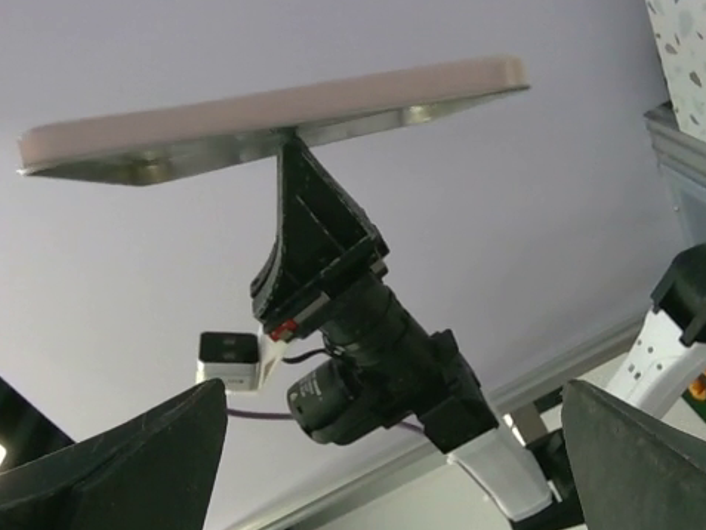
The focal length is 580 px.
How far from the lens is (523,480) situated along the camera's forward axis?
22.01 inches

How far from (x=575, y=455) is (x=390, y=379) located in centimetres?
31.2

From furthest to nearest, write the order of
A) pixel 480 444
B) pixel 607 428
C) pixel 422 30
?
pixel 422 30 → pixel 480 444 → pixel 607 428

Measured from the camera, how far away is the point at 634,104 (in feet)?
2.345

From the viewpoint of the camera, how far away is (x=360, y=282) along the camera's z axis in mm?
388

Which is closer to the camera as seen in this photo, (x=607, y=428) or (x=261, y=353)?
(x=607, y=428)

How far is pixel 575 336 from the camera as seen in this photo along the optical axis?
0.883 meters

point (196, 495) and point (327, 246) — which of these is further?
point (327, 246)

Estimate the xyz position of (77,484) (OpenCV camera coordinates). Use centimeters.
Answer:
(-3.8, 3.0, 8.1)

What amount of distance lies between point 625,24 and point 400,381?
514 millimetres

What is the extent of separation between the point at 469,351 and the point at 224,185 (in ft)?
1.415

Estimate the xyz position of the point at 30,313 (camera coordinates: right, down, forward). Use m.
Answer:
(-0.413, 0.063, 0.773)

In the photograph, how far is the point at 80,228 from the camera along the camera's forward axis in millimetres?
725

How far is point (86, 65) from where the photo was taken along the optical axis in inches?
25.22

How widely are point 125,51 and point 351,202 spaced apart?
1.255 feet

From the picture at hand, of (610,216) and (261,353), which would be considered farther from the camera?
(610,216)

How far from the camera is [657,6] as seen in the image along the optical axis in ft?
1.928

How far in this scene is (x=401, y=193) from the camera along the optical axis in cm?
74.0

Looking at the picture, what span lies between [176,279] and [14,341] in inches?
9.24

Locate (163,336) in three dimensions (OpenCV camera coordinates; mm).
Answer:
(-257, 99, 808)

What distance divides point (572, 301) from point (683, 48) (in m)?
0.386

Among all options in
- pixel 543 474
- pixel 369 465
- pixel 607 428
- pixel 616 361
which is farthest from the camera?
pixel 369 465

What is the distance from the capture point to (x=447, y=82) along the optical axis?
0.199 m
